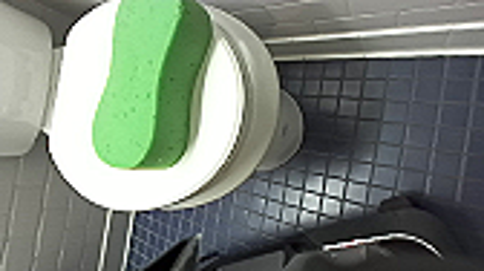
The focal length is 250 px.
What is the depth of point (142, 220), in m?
1.032
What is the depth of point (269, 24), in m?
0.587
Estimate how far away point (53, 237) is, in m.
0.804
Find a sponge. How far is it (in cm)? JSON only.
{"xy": [151, 82], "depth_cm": 28.6}
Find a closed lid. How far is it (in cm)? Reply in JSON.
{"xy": [223, 136], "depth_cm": 30.2}
